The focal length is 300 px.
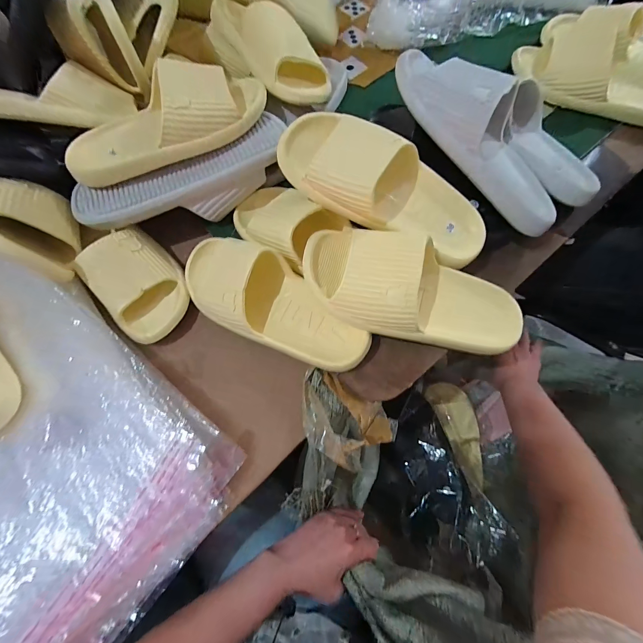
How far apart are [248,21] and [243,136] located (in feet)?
0.498

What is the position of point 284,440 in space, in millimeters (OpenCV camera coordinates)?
(-42, 135, 345)

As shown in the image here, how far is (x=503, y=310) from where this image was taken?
1.140 ft

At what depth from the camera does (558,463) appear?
34.5 centimetres

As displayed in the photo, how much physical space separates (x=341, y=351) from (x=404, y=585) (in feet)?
0.933

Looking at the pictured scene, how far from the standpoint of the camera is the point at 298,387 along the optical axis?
0.359m

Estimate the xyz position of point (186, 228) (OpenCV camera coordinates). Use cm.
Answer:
(-20.8, -14.3, 46.7)

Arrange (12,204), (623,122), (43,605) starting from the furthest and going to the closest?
(623,122) → (12,204) → (43,605)

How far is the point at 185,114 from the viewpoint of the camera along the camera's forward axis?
33.8 centimetres

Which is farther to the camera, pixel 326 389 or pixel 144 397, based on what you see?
pixel 326 389

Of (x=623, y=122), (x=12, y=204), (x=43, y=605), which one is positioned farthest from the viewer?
(x=623, y=122)

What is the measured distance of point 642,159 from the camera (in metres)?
0.451

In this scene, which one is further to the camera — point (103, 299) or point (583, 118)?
point (583, 118)

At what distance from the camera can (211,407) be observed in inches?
14.54

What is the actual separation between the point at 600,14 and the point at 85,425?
87.8cm

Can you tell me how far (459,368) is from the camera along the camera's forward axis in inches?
21.89

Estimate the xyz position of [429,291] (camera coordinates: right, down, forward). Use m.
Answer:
(0.124, -0.034, 0.347)

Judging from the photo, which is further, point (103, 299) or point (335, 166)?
point (103, 299)

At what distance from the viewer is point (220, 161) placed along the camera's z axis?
1.204 feet

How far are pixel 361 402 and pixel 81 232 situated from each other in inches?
16.58

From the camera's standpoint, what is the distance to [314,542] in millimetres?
376

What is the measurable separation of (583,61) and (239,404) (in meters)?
0.683

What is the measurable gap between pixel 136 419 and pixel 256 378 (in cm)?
12.8
